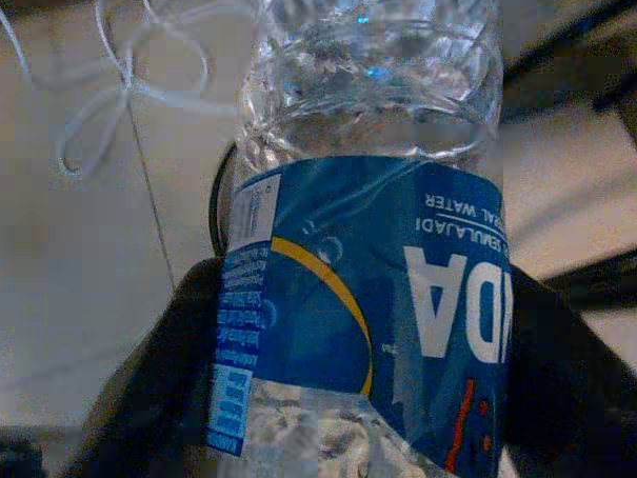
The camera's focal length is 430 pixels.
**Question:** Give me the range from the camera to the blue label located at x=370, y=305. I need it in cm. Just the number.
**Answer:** 5.9

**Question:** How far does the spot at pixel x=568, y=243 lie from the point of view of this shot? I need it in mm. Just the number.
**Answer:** 608

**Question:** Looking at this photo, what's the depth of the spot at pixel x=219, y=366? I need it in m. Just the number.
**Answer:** 0.067

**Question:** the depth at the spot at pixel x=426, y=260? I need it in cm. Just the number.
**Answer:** 6.0

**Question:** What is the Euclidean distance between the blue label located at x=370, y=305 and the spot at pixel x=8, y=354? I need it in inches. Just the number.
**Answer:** 28.4

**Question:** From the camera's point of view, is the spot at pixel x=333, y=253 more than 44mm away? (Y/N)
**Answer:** Y

